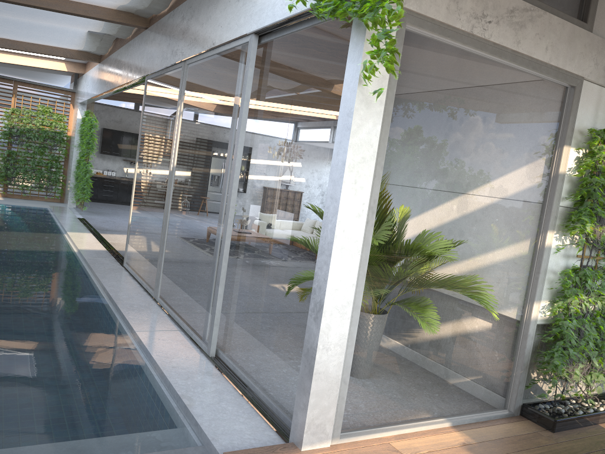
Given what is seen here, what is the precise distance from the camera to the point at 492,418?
13.1 feet

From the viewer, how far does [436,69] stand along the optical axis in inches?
128

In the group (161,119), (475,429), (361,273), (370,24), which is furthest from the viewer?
(161,119)

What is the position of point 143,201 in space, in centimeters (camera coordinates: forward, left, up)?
(695, 211, 33)

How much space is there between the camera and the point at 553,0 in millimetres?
3701

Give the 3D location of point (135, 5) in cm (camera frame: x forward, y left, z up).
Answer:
(679, 217, 287)

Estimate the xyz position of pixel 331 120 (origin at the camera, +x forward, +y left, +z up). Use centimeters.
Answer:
(331, -18, 67)

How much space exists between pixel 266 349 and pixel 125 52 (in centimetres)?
680

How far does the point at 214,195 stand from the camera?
15.5 ft

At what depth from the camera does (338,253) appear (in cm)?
303

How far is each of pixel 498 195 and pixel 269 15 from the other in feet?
7.12

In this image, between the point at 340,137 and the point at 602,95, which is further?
the point at 602,95

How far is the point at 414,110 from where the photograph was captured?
3.22 metres

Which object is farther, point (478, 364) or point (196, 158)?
point (196, 158)

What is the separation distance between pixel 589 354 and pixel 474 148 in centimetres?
196

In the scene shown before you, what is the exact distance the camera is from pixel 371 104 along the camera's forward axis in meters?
2.99

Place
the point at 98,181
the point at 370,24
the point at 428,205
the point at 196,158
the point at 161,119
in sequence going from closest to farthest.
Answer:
the point at 370,24 → the point at 428,205 → the point at 196,158 → the point at 161,119 → the point at 98,181

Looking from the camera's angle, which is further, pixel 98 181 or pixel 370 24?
pixel 98 181

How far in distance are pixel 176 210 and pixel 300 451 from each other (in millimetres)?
3241

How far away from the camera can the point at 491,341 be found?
154 inches

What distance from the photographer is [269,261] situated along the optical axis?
3.88 meters

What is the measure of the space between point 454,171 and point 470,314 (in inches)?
41.6

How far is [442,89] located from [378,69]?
759mm
